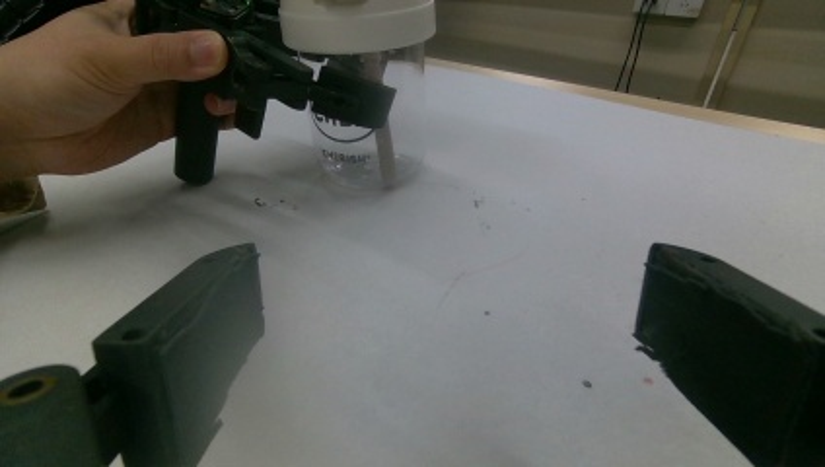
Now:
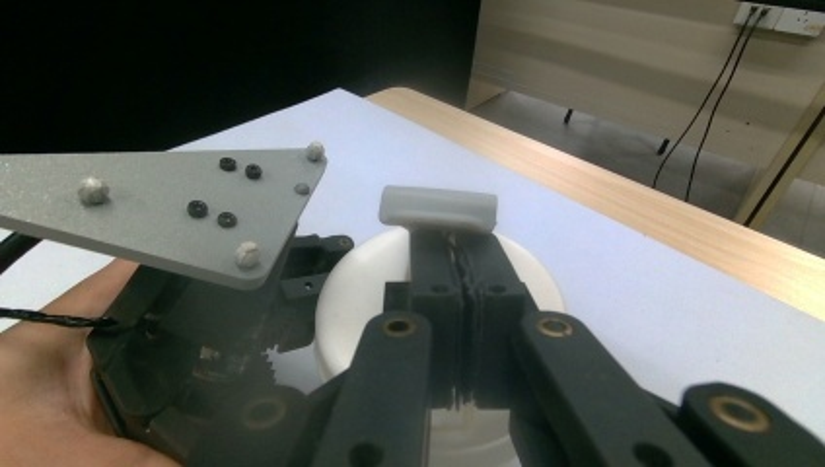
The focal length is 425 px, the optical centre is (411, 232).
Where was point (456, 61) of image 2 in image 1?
hidden
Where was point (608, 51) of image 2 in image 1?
[535, 47]
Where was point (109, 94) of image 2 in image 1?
hidden
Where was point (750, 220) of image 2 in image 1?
hidden
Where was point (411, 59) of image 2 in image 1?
hidden
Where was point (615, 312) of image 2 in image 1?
[511, 117]
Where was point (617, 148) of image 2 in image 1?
hidden
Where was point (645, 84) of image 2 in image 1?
[570, 73]
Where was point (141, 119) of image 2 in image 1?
hidden
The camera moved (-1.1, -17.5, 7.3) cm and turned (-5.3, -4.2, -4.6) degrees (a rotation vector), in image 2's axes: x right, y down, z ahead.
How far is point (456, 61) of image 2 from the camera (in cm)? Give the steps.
Same point in image 1: hidden, so can't triangulate
Estimated depth: about 126.7 cm
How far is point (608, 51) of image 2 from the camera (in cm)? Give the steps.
Same point in image 1: (535, 47)
Lens distortion: small
Corrected for the turn = (535, 47) rotated by (5.3, 4.2, 4.6) degrees = (594, 5)
Shift in y = 5 - 51 = -46 px
Pixels from centre = 5 - 232 = -227 px
Depth = (focal length * move down - pixels from centre * move ahead) / shift = (425 * (-17.5) - (-227) * 7.3) / (-46) = (-7437.5 - (-1657.1)) / (-46) = -5780.4 / (-46) = 125.7 cm
